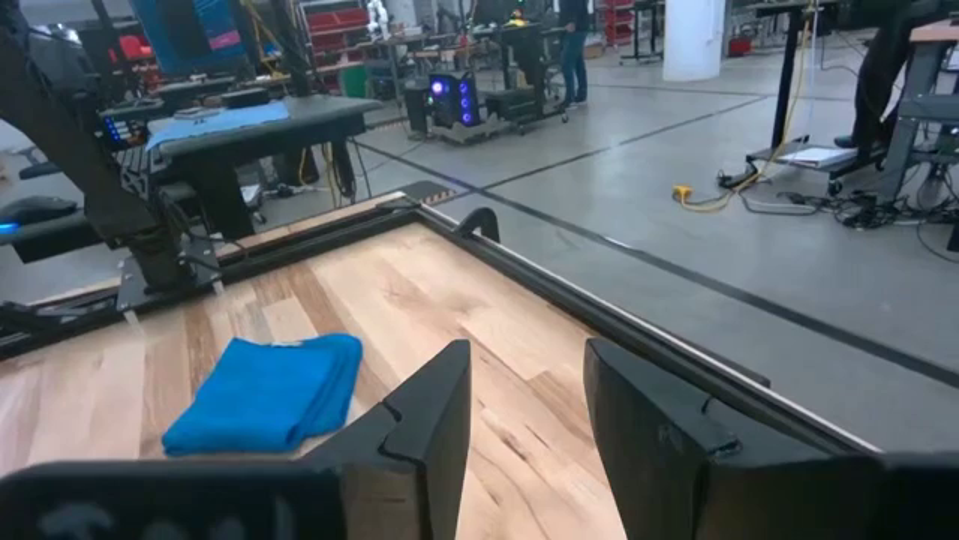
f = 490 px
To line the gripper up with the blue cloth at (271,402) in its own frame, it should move 7.6 in left and 7.9 in down.
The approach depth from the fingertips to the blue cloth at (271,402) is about 10.3 in.
